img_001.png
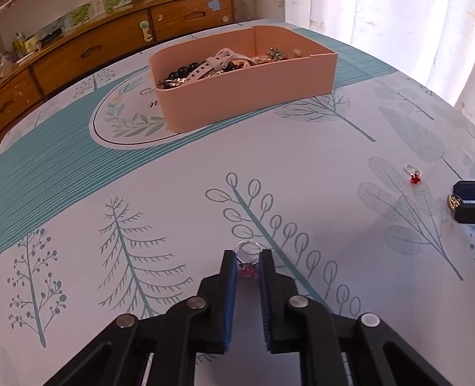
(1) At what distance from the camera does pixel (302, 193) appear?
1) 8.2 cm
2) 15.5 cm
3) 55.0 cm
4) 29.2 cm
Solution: 2
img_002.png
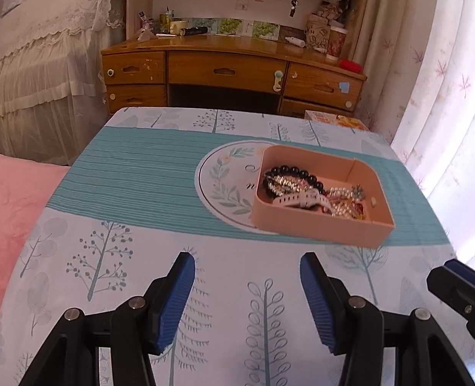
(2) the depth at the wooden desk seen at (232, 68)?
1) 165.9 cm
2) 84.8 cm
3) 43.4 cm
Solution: 2
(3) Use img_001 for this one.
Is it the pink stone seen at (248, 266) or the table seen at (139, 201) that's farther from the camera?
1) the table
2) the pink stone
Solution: 1
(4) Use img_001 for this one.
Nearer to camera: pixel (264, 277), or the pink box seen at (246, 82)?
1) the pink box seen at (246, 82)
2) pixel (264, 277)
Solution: 2
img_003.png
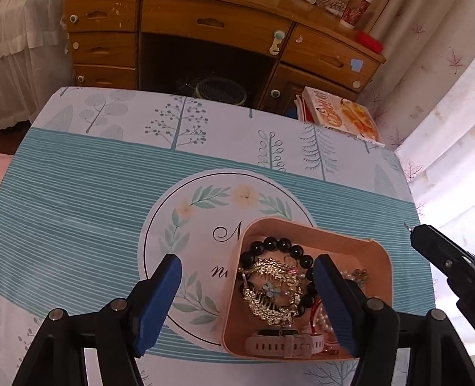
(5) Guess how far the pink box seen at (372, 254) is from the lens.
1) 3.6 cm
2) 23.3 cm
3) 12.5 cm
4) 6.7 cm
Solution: 2
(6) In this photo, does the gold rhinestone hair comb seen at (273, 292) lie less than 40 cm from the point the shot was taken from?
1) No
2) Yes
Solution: 2
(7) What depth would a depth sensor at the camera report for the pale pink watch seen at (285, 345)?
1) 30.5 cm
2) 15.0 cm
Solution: 2
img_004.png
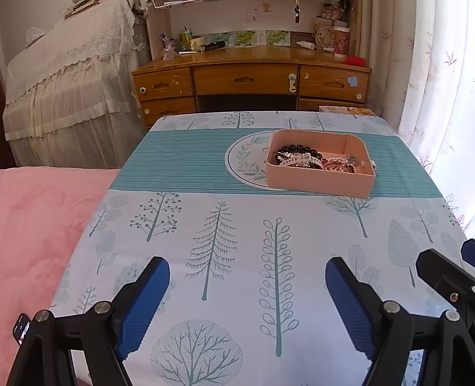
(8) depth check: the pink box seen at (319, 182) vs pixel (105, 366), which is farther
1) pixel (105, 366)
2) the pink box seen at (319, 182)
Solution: 2
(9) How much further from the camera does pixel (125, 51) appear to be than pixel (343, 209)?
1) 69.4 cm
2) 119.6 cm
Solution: 1
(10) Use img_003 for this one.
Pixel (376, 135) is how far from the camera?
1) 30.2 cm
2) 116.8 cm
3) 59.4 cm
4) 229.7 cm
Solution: 3
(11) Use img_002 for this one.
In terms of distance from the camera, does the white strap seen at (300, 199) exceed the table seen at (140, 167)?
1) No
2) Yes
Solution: 1
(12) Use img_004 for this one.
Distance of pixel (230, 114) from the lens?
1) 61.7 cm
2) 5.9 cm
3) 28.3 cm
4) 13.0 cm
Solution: 1
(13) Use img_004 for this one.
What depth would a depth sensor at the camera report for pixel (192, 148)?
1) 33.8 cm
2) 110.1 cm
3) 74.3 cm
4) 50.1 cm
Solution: 4
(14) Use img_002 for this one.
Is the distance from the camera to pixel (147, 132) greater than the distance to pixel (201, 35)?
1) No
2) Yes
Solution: 1
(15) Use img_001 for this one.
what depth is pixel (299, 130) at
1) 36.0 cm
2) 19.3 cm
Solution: 2
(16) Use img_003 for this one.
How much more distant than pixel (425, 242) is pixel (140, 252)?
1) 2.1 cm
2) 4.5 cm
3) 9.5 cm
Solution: 3
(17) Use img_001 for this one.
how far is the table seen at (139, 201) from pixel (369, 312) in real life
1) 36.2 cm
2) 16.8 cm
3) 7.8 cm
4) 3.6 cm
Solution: 2
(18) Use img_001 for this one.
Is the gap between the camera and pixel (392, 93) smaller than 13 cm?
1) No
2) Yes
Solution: 1
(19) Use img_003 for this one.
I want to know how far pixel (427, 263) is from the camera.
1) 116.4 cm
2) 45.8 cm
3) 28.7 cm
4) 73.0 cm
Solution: 3
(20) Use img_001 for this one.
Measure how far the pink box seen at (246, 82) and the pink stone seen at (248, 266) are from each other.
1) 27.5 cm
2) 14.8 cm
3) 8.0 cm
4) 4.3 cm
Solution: 2
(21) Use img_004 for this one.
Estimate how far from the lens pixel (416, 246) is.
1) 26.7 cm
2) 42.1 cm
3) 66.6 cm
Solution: 1
